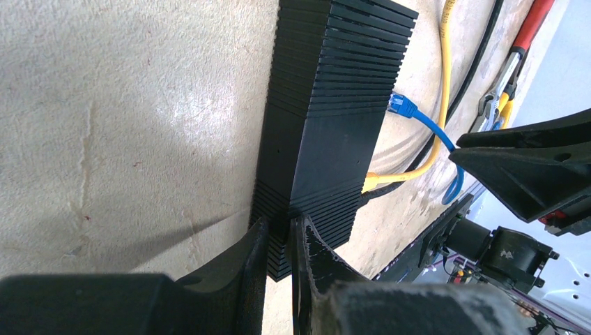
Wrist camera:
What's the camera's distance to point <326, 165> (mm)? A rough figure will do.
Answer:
148
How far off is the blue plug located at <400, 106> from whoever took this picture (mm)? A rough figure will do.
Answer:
217
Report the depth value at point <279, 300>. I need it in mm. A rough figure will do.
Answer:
227
